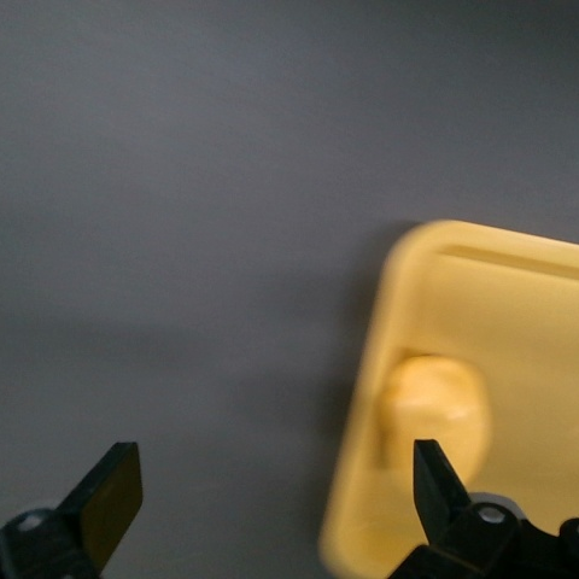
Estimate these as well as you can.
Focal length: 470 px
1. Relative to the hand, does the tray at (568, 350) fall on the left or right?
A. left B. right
B. right
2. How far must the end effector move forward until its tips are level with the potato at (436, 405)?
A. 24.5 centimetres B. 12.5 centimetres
B. 12.5 centimetres
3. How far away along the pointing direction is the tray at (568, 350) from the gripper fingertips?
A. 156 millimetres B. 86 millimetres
A. 156 millimetres
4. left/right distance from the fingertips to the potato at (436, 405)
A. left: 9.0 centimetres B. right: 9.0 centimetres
B. right: 9.0 centimetres
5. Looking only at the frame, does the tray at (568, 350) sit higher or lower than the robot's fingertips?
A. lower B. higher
B. higher
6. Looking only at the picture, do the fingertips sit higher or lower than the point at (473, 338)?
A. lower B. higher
A. lower
